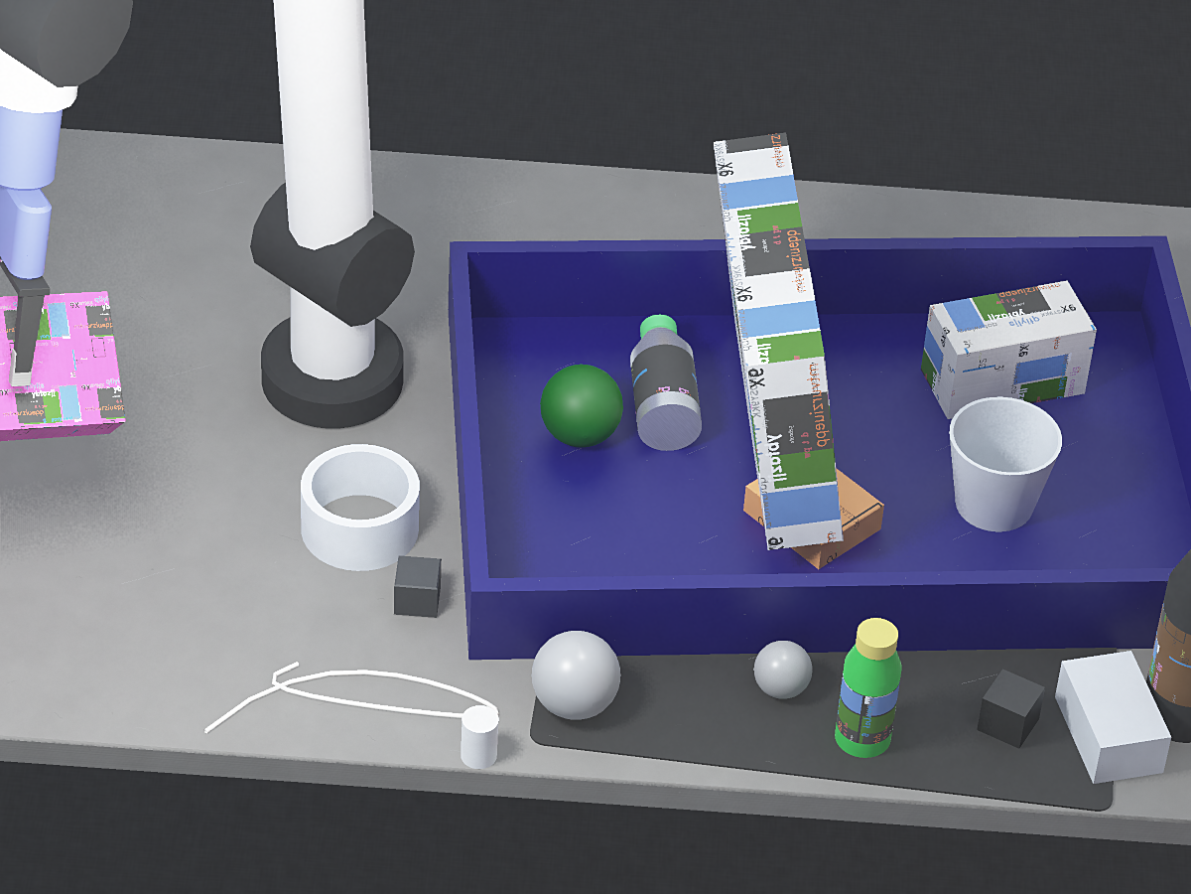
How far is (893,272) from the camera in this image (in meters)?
3.219

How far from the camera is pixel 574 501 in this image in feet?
10.075

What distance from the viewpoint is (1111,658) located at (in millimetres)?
2922

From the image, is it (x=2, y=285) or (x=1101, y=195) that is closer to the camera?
(x=2, y=285)

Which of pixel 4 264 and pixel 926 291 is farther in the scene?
pixel 926 291

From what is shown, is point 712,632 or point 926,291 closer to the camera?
point 712,632

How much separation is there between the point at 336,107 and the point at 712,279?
0.434 m

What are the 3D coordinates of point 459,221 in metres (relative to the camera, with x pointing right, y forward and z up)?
(-0.117, 3.315, 0.194)

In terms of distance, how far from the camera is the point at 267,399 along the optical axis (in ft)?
10.311

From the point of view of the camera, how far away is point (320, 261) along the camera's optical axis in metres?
3.013

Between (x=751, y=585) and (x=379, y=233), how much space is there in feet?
1.332

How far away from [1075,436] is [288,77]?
0.724m

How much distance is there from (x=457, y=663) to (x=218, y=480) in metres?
0.272

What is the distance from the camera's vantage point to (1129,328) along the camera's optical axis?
325.2 centimetres

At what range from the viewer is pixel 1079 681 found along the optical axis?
2902 mm

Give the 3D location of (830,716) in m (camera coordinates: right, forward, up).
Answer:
(0.178, 2.919, -0.204)

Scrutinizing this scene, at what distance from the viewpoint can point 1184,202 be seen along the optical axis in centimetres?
439.3

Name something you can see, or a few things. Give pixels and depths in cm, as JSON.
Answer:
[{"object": "ball", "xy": [783, 670], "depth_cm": 289.9}]
